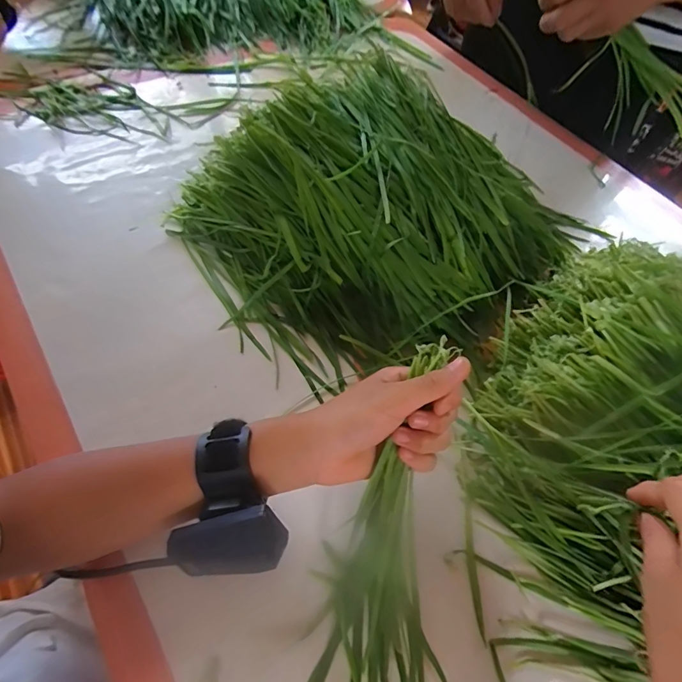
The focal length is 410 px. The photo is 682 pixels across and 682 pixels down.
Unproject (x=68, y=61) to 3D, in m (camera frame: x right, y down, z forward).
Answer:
(-0.379, -0.389, 0.576)

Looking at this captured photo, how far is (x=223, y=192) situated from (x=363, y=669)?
424mm

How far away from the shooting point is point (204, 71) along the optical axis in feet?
2.039

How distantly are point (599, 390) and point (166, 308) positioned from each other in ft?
1.292

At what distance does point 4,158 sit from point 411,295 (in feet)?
1.712

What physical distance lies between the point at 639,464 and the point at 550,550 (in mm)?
93

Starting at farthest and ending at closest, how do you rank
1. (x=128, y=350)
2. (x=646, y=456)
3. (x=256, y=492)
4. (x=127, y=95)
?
(x=127, y=95) > (x=128, y=350) > (x=646, y=456) > (x=256, y=492)

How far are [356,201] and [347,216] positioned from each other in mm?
17

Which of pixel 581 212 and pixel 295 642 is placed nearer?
pixel 295 642

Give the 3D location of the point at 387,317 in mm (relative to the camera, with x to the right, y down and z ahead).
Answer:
(46, -24, 409)

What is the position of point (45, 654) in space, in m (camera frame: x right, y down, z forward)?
(-0.227, 0.241, 0.318)

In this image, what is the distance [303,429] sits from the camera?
0.902ft

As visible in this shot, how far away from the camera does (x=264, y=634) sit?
0.286 m

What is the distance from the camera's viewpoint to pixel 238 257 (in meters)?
0.434

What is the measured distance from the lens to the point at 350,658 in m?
0.277

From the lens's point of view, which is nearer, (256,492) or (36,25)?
(256,492)

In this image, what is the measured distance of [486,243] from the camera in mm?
431

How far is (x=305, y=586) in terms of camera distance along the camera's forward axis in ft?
0.984

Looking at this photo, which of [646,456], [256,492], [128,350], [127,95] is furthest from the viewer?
[127,95]

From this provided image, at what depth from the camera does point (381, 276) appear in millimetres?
394

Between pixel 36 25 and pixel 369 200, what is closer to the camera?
pixel 369 200

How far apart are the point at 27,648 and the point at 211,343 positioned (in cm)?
28.1

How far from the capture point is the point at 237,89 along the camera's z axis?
603 mm
